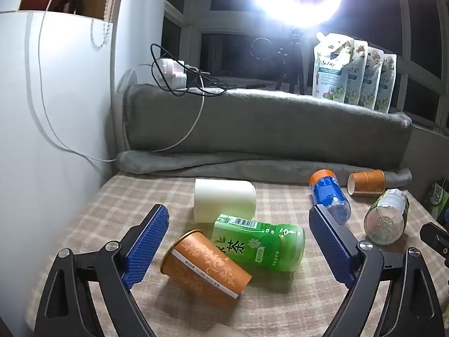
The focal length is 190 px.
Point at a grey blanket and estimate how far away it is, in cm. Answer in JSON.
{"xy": [267, 129], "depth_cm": 44.5}
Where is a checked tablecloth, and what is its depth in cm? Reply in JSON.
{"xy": [273, 314], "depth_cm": 16.4}
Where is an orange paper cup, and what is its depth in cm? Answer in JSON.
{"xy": [206, 264], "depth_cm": 16.9}
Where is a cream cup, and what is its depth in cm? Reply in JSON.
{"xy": [224, 200], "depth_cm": 28.5}
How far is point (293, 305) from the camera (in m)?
0.174
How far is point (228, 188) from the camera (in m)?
0.298
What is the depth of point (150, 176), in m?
0.423
